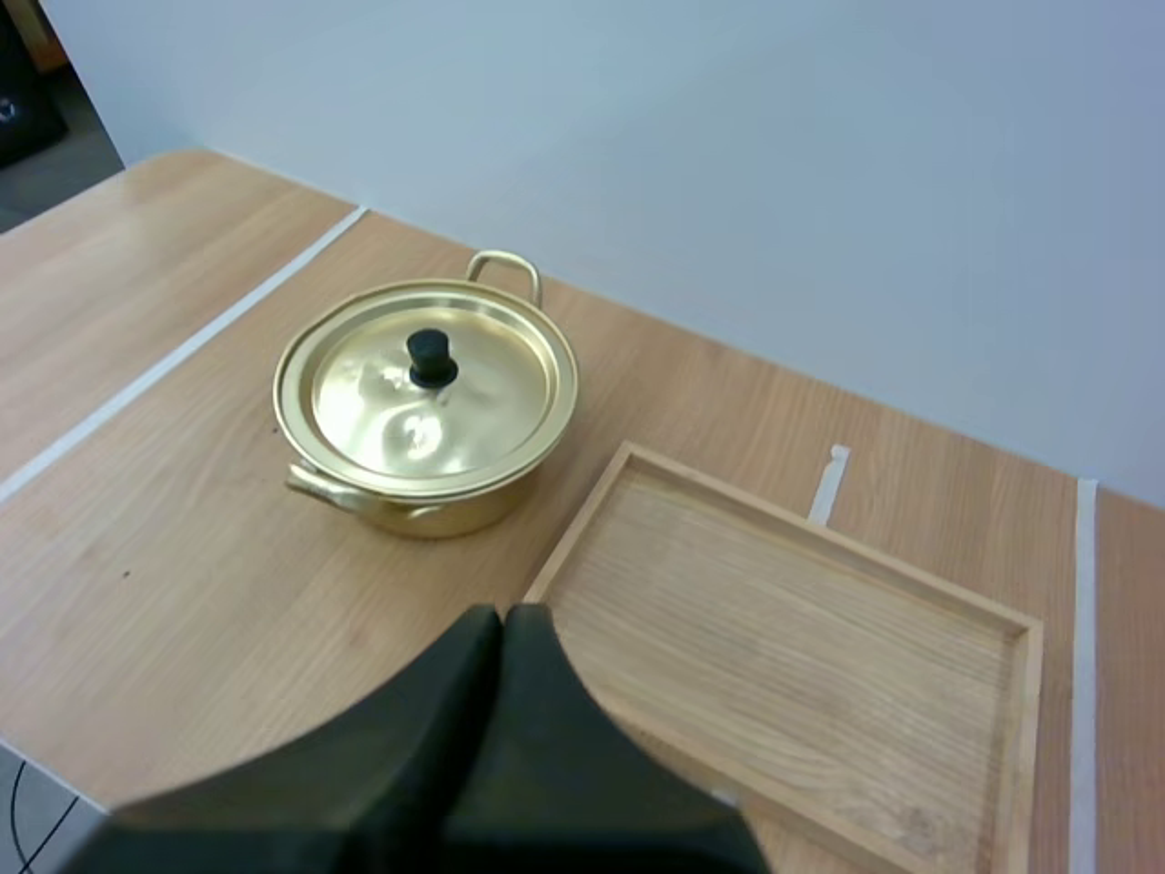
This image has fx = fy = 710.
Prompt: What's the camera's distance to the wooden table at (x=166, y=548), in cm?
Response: 40 cm.

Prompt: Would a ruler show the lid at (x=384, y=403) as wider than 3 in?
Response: yep

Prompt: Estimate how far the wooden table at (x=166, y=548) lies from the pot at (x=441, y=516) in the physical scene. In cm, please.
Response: 16 cm

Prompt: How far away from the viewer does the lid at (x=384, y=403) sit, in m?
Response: I'd say 0.39 m.

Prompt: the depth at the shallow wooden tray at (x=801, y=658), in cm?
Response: About 38 cm from the camera.

